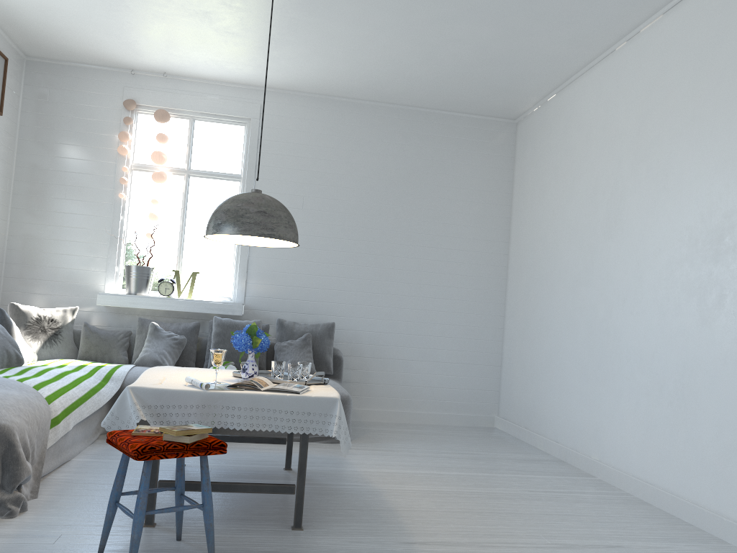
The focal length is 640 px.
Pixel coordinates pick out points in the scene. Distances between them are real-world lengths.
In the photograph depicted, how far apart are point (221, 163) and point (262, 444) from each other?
3.30m

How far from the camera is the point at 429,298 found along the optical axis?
7469 millimetres

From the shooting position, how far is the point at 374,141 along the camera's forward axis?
7.43m

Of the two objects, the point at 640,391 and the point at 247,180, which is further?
the point at 247,180

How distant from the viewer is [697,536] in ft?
12.6

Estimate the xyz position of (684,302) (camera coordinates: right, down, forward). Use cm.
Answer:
(216, 10, 438)

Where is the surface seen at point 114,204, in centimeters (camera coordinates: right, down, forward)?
(-276, -91, 692)

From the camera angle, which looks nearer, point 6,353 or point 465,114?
point 6,353

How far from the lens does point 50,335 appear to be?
620cm

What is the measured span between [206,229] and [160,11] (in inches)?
107

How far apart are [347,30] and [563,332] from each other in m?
3.41

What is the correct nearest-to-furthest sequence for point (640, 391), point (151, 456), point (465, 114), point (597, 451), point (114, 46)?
point (151, 456), point (640, 391), point (597, 451), point (114, 46), point (465, 114)

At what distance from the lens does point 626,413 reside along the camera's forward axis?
4.94 metres

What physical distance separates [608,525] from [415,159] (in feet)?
15.6

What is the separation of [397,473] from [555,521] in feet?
4.33

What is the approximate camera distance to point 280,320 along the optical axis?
6790 mm

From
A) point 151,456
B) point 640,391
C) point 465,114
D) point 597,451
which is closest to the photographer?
point 151,456

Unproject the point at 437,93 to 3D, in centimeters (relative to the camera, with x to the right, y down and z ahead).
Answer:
(76, -213, 701)

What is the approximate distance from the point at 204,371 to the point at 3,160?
3848mm

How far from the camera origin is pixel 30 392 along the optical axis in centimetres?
419

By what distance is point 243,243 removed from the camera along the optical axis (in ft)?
14.1

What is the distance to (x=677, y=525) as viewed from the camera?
4.04 meters

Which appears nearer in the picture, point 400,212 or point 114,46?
point 114,46
